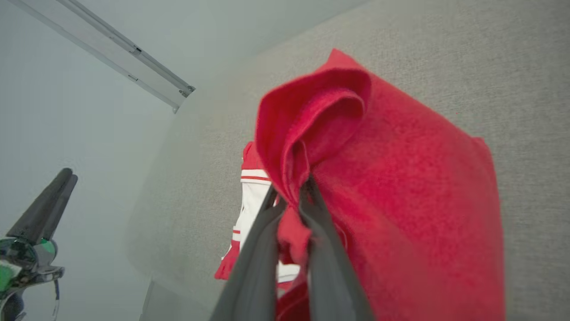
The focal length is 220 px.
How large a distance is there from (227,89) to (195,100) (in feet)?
0.48

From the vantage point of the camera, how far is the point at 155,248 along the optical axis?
0.39m

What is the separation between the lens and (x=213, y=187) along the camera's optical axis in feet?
1.15

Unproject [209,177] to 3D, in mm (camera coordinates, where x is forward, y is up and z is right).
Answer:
(367, -29, -126)

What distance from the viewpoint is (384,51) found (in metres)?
0.26

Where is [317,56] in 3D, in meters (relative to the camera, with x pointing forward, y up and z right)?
(0.338, 0.160, 0.052)

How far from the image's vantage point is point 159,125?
3.054 feet

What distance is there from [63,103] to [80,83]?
0.10 m

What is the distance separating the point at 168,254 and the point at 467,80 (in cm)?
45.2

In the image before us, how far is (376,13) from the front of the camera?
31.0 centimetres

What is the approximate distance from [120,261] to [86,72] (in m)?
0.69

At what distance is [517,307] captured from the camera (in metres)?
0.13

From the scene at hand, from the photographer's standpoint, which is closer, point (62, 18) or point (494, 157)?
point (494, 157)

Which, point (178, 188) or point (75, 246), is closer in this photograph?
point (178, 188)

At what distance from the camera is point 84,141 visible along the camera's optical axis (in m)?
0.72

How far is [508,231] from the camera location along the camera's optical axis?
14.2cm

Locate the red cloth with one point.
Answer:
[401, 179]

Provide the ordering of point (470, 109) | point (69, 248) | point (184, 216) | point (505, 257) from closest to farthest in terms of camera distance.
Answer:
point (505, 257) < point (470, 109) < point (184, 216) < point (69, 248)
